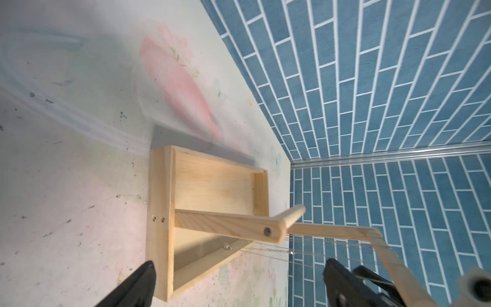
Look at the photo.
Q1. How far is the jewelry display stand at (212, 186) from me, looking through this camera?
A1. 30.2 cm from the camera.

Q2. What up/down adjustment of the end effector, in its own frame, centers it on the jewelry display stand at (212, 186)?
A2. It's 8.0 cm down in the gripper's frame.

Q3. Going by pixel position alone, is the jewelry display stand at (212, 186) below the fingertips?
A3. No.

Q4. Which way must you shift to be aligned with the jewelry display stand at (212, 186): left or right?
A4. Left, that's it.

